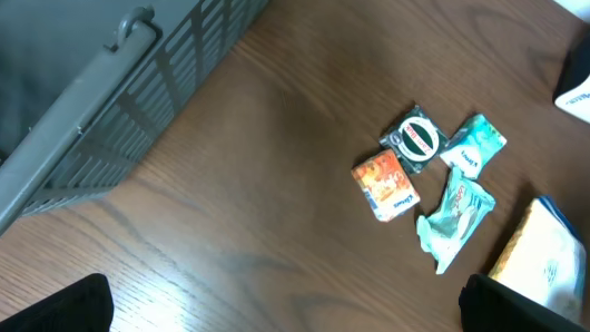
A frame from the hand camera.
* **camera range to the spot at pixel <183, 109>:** 43.1 cm
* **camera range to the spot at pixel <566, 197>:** 51.2 cm
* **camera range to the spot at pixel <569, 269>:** 46.4 cm
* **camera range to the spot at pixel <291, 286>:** 42.9 cm
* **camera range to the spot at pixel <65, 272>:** 38.6 cm
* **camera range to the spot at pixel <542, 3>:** 54.8 cm
